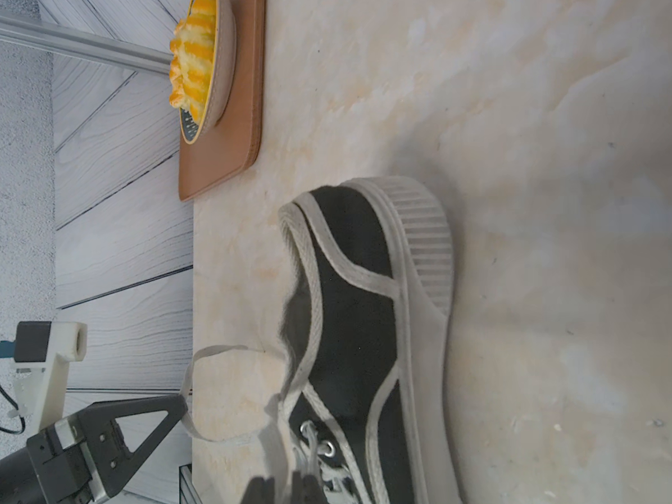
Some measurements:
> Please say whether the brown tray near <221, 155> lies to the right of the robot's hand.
no
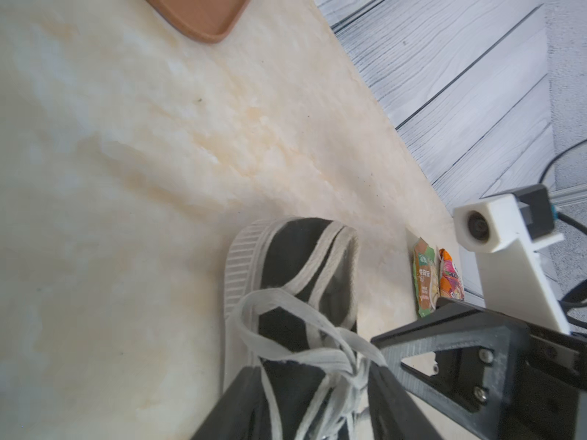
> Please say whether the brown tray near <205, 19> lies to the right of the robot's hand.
no
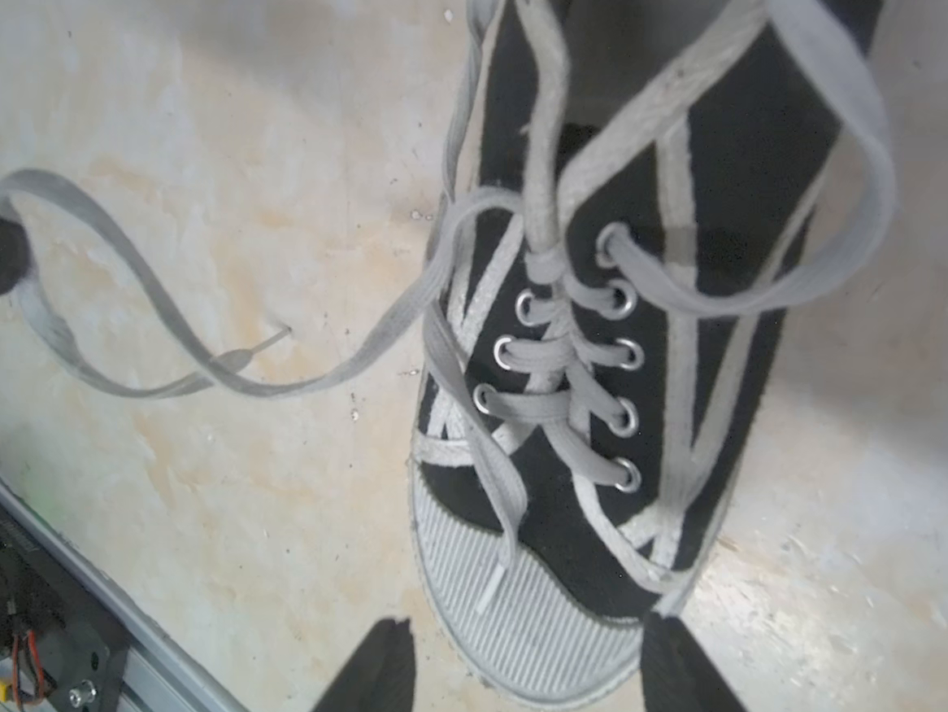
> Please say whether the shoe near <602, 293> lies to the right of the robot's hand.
yes
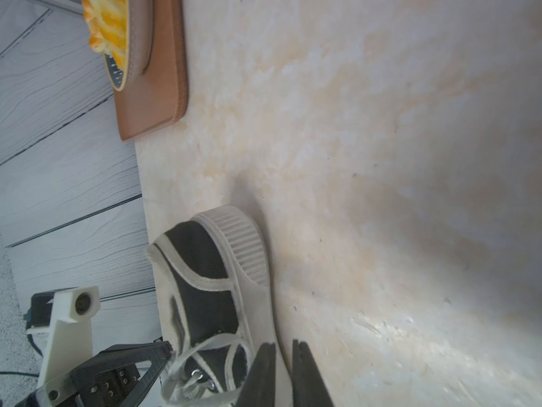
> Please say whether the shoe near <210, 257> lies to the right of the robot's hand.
no
